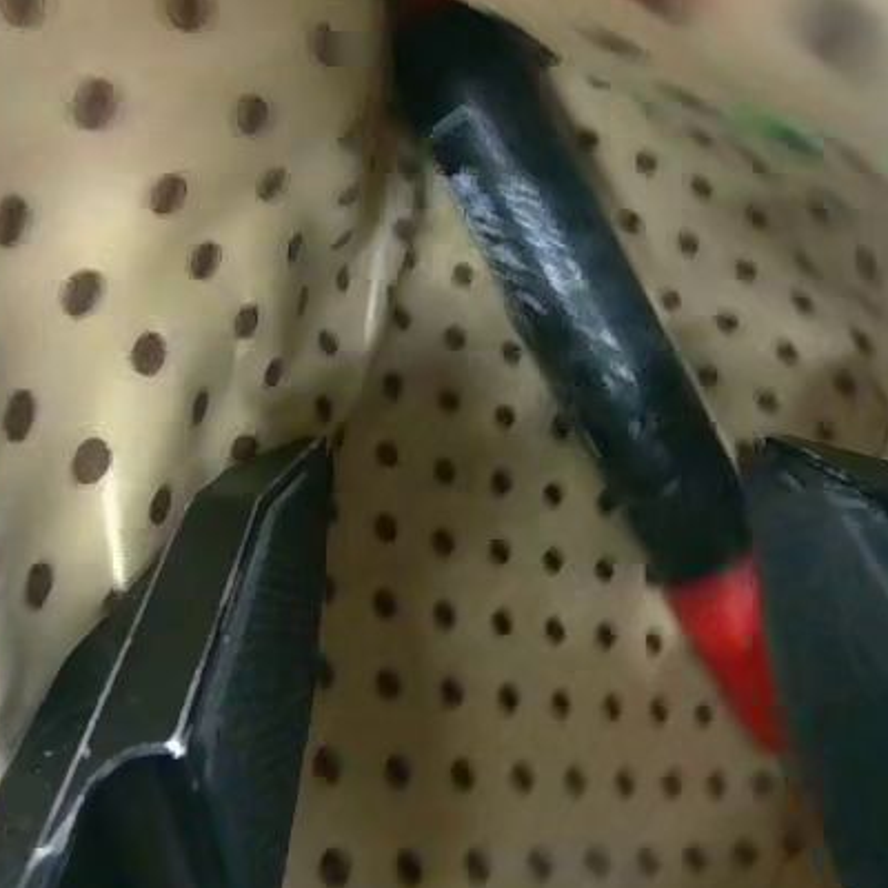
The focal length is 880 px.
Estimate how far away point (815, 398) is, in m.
0.13
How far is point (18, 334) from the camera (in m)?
0.07
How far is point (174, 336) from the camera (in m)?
0.08
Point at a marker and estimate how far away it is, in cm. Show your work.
Position in the image: (571, 331)
Endpoints: (553, 394), (665, 335)
Apparent size = sqrt((665 - 553)**2 + (394 - 335)**2) = 127 px
Actual size ~ 1.7 cm
Depth = focal length * actual size / apparent size = 880 * 1.7 / 127 = 11.8 cm
